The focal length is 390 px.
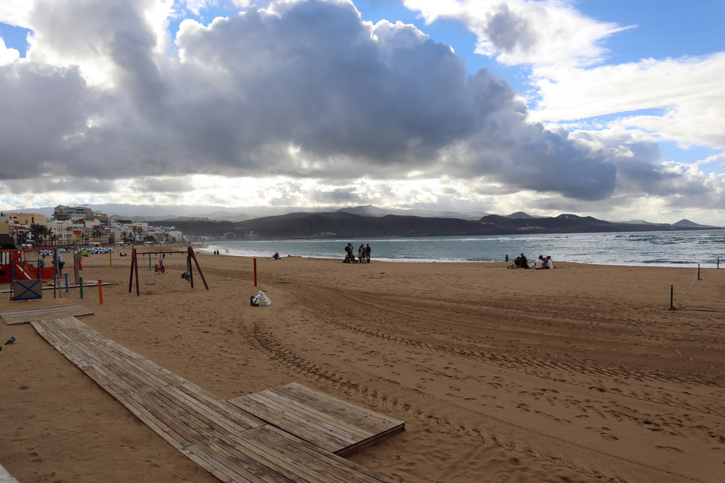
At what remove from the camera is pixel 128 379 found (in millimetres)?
5543

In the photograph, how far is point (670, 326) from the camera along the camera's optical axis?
29.9ft

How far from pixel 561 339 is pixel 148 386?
25.1ft

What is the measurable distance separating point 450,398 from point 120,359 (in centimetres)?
531

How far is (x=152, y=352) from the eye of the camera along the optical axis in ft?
23.9

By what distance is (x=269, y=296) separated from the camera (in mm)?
14406

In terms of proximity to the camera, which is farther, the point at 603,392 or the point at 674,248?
the point at 674,248

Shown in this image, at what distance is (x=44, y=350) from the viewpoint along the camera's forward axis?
723 cm

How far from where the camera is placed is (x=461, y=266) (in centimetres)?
2902

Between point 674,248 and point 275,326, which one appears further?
point 674,248

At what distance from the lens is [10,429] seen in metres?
4.10

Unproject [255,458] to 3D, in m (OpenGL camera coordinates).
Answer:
(-0.97, -1.97, -3.57)

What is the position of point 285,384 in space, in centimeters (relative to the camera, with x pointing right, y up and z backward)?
(-113, -210, -577)

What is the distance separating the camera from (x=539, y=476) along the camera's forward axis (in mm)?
3633

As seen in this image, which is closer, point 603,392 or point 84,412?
point 84,412

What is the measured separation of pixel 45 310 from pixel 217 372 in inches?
323

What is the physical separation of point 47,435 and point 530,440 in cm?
502

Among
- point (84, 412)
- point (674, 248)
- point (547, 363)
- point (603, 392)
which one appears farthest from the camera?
point (674, 248)

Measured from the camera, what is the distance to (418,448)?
13.4 ft

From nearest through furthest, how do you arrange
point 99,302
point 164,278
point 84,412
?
1. point 84,412
2. point 99,302
3. point 164,278

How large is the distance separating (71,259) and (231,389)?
51.3 metres

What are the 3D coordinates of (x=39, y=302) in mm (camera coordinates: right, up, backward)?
(-10408, -1960, -12703)

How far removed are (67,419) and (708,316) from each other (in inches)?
520
